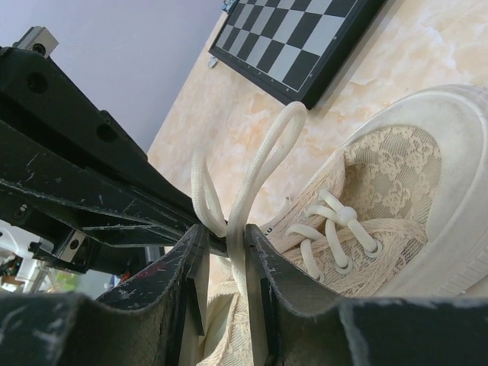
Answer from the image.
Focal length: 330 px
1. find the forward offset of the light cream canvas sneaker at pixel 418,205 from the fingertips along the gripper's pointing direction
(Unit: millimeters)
7
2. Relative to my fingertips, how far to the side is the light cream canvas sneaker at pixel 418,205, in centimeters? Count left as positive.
-8.6
